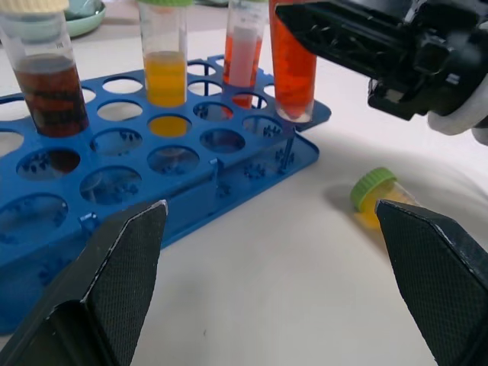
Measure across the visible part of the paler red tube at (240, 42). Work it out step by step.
Actual size ~ 2.8 cm
Endpoints: (226, 41), (262, 44)
Size in the image = sqrt((262 - 226)**2 + (44 - 41)**2) = 36 px
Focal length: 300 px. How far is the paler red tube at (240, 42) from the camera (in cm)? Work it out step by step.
Depth = focal length * actual size / size in the image = 300 * 2.8 / 36 = 23.3 cm
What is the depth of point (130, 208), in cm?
8.5
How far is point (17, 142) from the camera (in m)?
0.18
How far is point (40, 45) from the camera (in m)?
0.14
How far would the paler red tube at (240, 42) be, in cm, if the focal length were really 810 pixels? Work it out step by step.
Depth = focal length * actual size / size in the image = 810 * 2.8 / 36 = 63.0 cm
